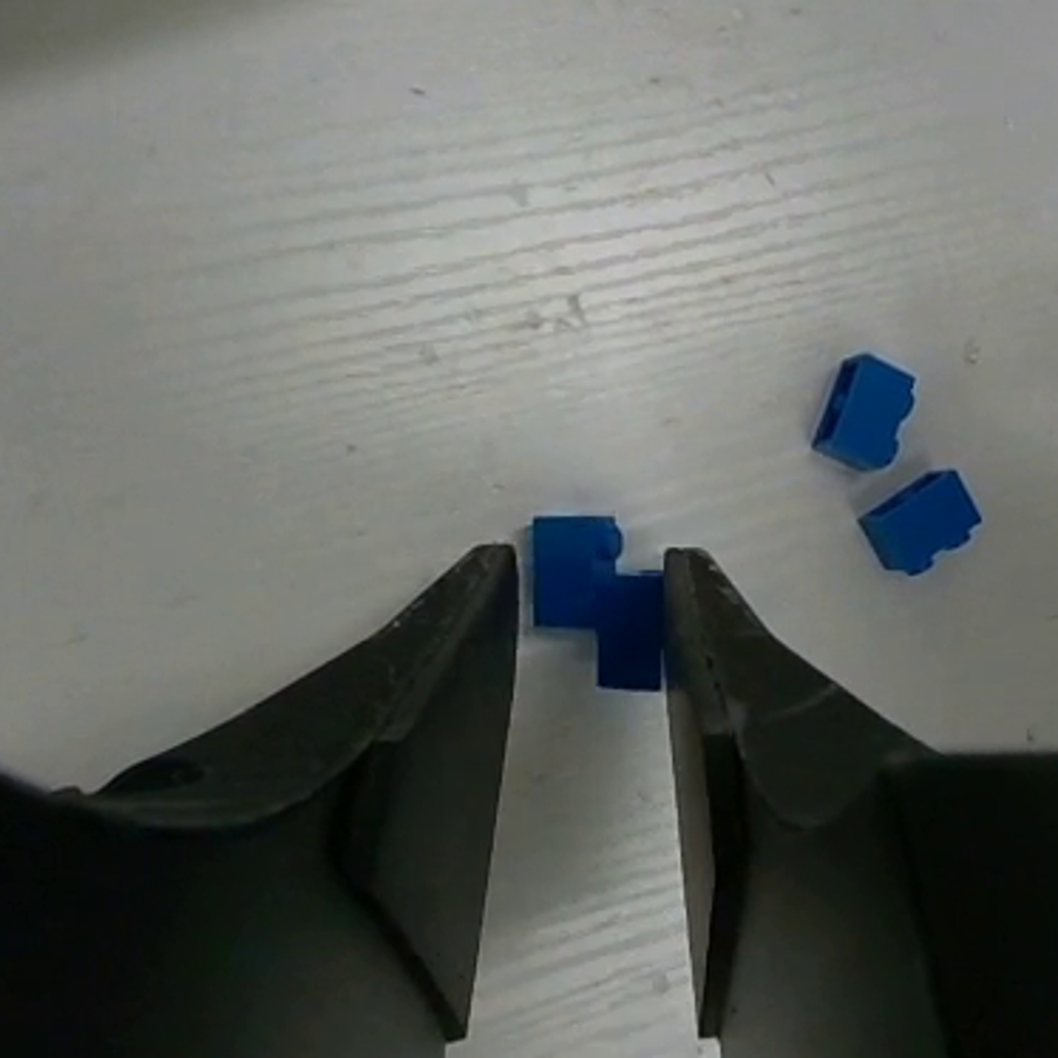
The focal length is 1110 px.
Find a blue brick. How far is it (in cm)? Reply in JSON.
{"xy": [872, 392], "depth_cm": 17.3}
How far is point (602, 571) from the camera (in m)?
0.16
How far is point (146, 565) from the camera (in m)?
0.15
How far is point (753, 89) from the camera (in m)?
0.18
